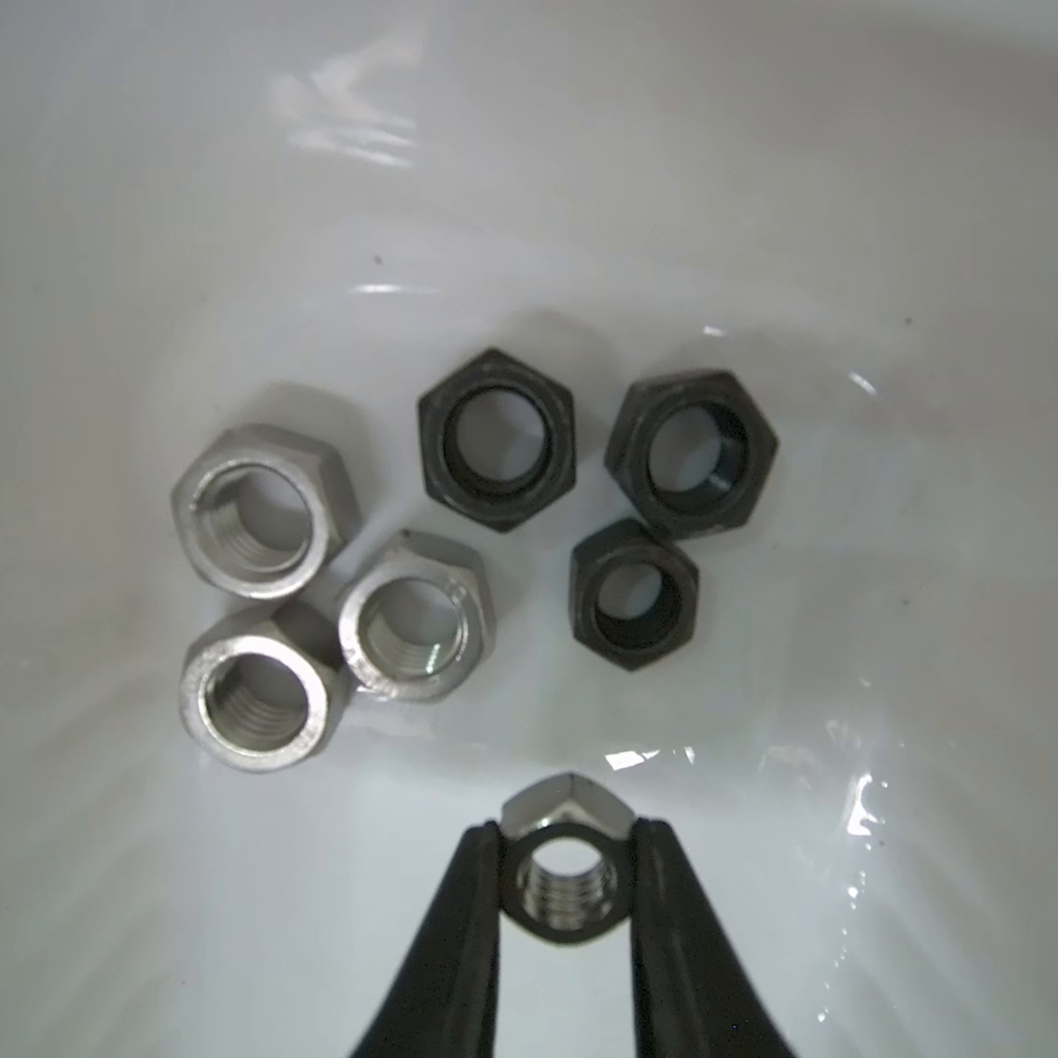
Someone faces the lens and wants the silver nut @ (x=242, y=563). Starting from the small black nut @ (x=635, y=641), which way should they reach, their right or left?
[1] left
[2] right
2
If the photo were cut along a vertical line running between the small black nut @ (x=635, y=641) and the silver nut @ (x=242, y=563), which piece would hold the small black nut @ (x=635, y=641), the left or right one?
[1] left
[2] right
2
